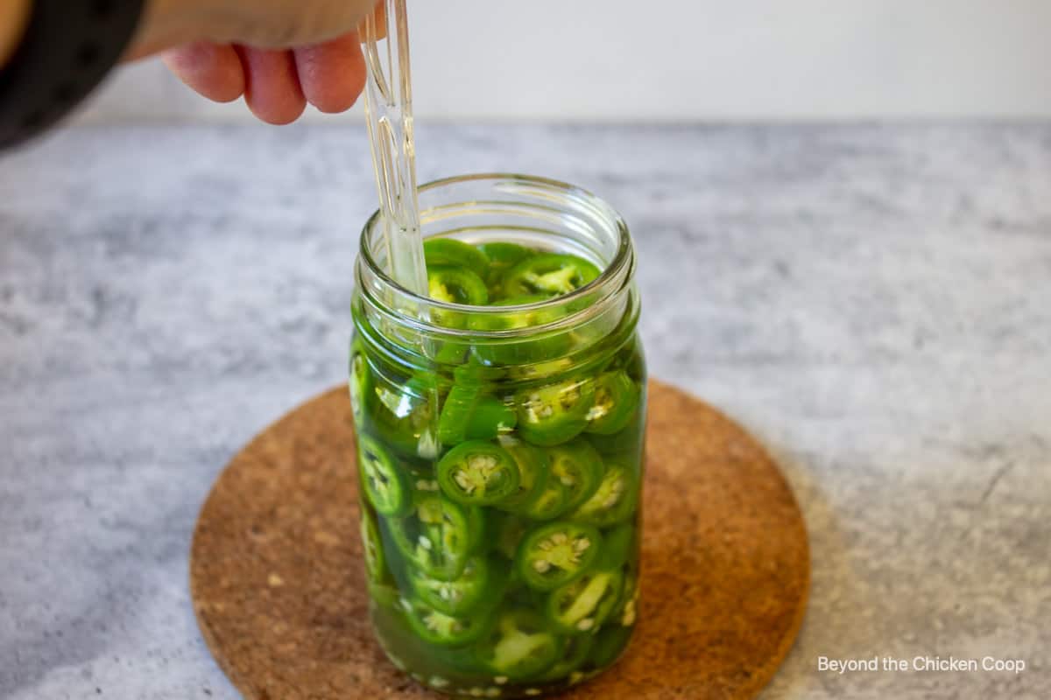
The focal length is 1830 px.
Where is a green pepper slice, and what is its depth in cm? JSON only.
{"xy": [548, 275], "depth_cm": 56.9}
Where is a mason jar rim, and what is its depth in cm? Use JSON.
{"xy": [567, 298], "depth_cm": 52.8}
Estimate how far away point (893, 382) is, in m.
0.73
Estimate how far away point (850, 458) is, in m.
0.68
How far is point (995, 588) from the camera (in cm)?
62.2
